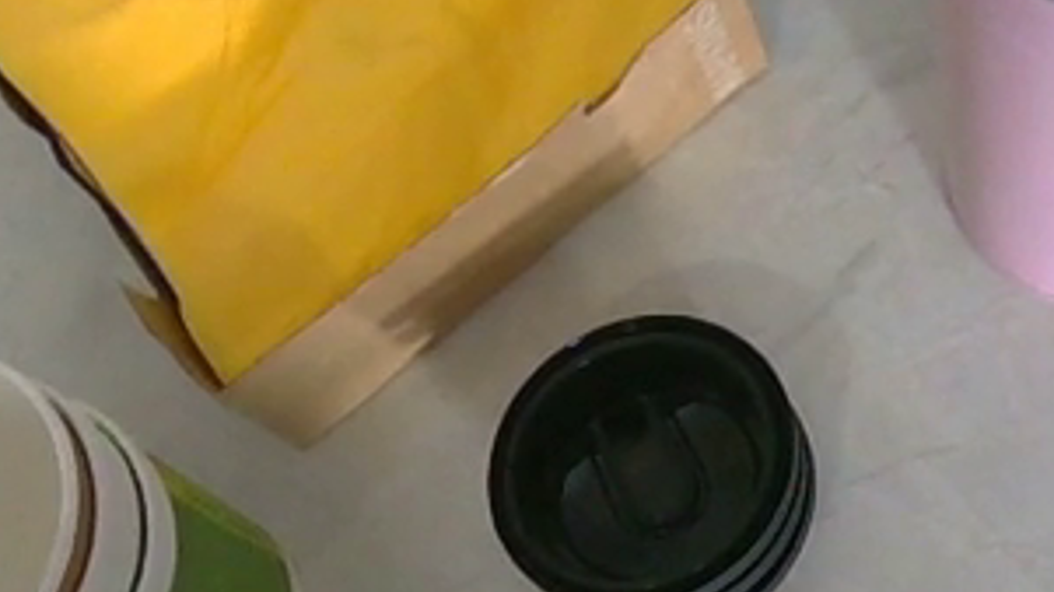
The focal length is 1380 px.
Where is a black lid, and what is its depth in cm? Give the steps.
Location: (649, 457)
Opposite edges: (544, 590), (769, 364)
Size in pixels = sqrt((769 - 544)^2 + (590 - 364)^2) = 319 px
Real size: about 8.8 cm
Distance = focal length * real size / size in pixels = 1380 * 8.8 / 319 = 38.1 cm
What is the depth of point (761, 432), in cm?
38.2
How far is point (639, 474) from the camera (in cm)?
40.3
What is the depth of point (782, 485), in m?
0.369
